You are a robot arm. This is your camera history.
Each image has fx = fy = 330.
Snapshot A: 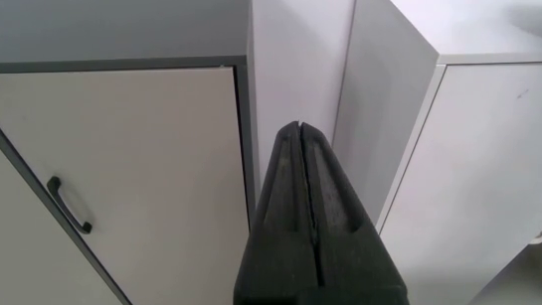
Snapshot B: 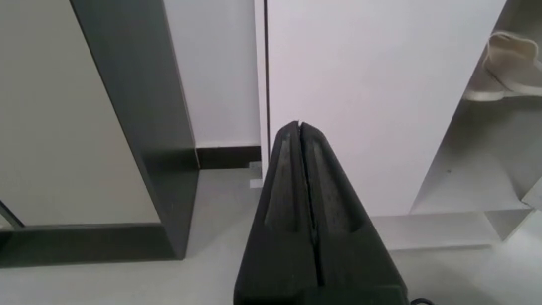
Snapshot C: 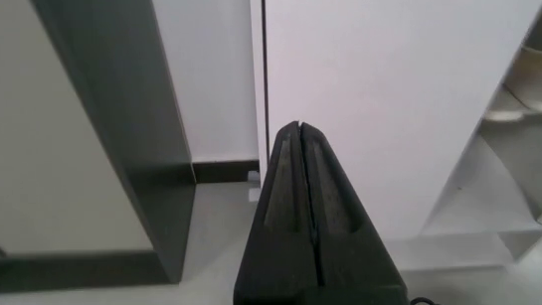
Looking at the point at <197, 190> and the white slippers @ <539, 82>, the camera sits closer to the white slippers @ <539, 82>.
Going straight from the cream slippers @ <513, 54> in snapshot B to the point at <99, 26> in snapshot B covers 0.629 m.
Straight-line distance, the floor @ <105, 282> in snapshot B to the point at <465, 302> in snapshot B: 0.705 m.
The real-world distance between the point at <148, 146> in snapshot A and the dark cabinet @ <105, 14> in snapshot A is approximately 0.159 m.
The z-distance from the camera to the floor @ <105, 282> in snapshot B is 0.646 m.
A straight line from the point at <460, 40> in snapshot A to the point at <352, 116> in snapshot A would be 0.268 m long.
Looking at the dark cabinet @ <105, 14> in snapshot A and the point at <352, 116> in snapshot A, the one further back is the point at <352, 116> in snapshot A.
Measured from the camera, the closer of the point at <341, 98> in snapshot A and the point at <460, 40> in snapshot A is the point at <460, 40> in snapshot A.
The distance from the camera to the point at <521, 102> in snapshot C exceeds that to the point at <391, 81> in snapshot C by 0.125 m.
